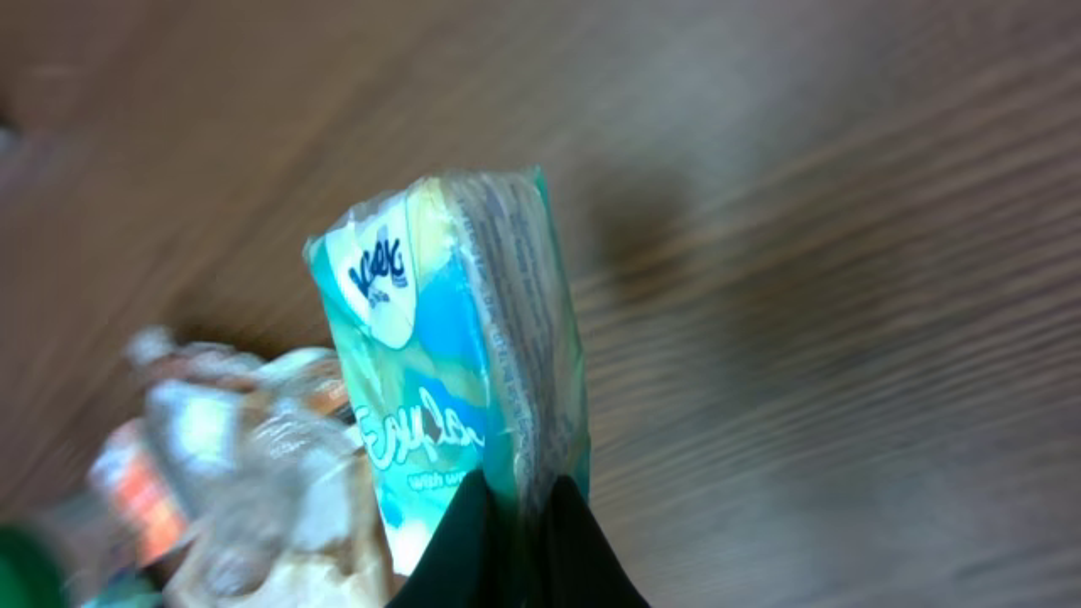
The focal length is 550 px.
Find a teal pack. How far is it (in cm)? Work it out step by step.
Pixel: (436, 267)
Endpoints: (414, 185), (511, 519)
Apparent size = √((511 − 414)² + (519 − 185)²) = 348 px
True size ≈ 5.1 cm
Distance = focal length × true size ÷ apparent size = 550 × 5.1 ÷ 348 = 8.1 cm
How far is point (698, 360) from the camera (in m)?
0.222
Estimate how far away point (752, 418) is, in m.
0.221
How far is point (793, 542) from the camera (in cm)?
22.7
